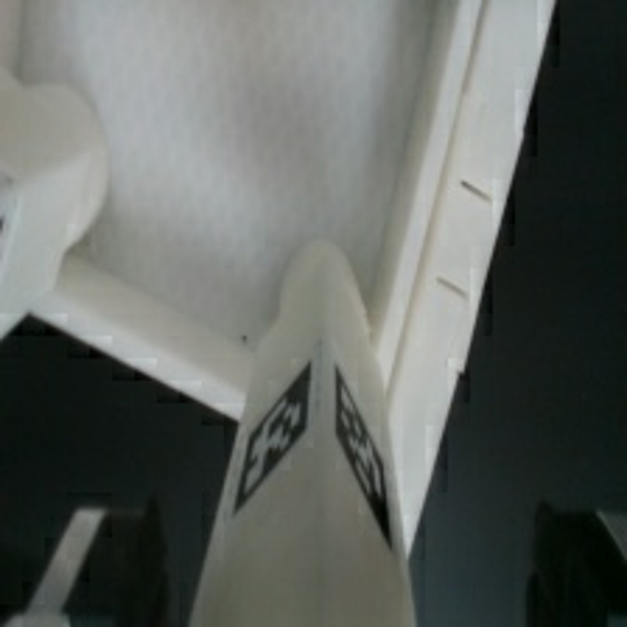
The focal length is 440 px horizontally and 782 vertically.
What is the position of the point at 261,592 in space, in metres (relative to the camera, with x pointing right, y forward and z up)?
(-0.009, 0.071, -0.026)

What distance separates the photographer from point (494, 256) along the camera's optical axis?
18.3cm

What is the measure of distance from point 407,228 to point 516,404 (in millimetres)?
83

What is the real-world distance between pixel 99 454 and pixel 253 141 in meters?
0.102

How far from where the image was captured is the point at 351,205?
17.5 cm

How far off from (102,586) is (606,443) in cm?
21.1

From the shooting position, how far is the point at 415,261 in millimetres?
153

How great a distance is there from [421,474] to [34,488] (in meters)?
0.164

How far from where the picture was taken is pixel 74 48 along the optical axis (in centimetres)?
16.1

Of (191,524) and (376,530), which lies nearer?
(376,530)

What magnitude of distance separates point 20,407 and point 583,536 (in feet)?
0.665

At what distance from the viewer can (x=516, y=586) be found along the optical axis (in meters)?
0.213

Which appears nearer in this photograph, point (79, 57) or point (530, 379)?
point (79, 57)

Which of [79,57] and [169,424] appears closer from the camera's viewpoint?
[79,57]

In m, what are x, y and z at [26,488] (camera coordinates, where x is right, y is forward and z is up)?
(-0.127, 0.193, -0.044)

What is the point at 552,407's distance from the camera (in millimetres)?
197

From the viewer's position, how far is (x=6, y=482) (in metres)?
0.192

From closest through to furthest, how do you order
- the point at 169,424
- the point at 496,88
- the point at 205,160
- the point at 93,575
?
the point at 93,575, the point at 496,88, the point at 205,160, the point at 169,424

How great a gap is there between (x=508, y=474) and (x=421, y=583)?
0.049 metres

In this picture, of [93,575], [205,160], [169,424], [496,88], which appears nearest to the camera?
[93,575]

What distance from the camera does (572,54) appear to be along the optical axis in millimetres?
171

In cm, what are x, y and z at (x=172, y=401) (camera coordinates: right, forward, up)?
(-6.2, 18.9, -2.2)

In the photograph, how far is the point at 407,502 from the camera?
0.168m
